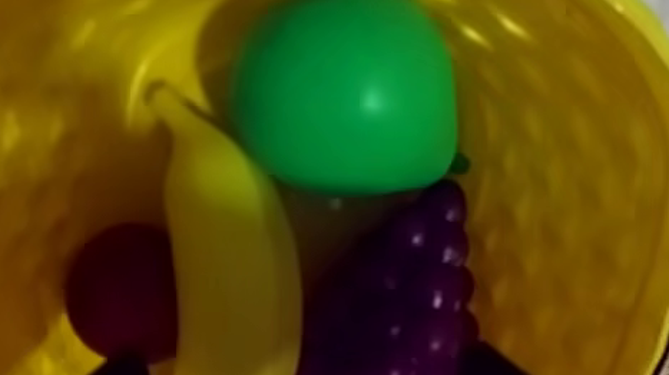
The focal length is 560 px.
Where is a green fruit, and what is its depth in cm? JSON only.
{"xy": [345, 112], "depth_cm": 15.1}
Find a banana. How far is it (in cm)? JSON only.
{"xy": [232, 239], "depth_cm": 17.2}
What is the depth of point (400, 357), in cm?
17.9
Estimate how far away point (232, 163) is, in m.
0.173
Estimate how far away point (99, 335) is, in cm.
18.8
